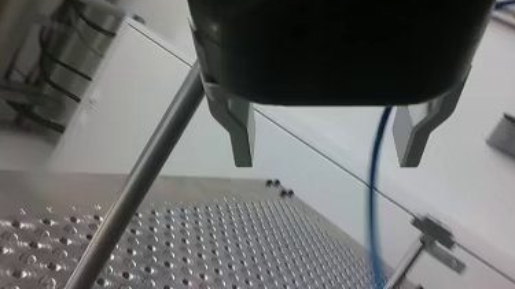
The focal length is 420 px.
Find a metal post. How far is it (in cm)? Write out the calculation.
Location: (164, 139)
Edge pixels: (129, 174), (150, 186)
Size in pixels = sqrt((150 - 129)**2 + (186 - 174)**2) = 24 px
Actual size ~ 1.2 cm
Depth = focal length * actual size / size in pixels = 420 * 1.2 / 24 = 21.0 cm
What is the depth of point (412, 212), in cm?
105.0
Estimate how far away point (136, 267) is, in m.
0.28
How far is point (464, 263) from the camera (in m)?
0.99
